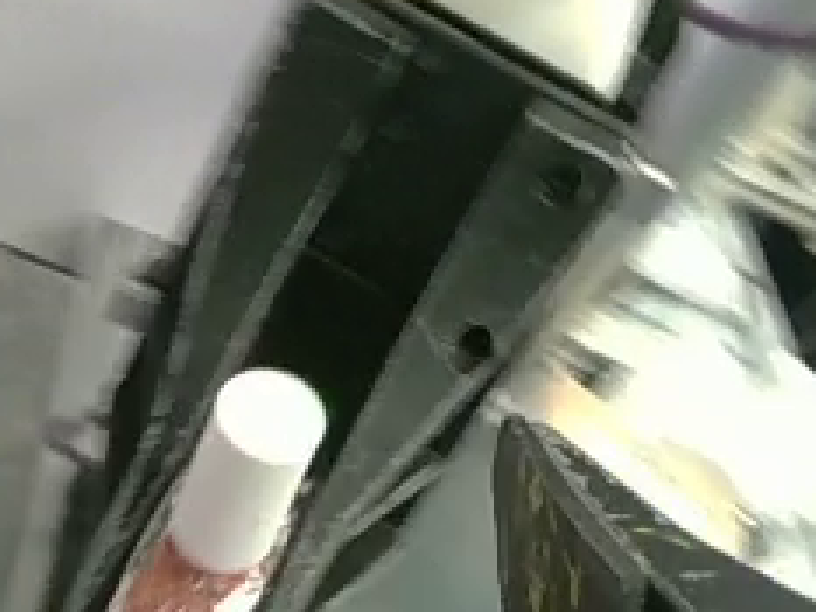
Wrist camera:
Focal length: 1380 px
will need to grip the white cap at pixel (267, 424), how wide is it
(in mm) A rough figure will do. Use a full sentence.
The width across the white cap at pixel (267, 424) works out to 14 mm.
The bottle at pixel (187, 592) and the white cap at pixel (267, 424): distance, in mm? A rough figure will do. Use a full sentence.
The segment joining the bottle at pixel (187, 592) and the white cap at pixel (267, 424) has a length of 34 mm.
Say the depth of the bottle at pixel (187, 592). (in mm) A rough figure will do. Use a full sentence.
The camera is separated from the bottle at pixel (187, 592) by 200 mm.
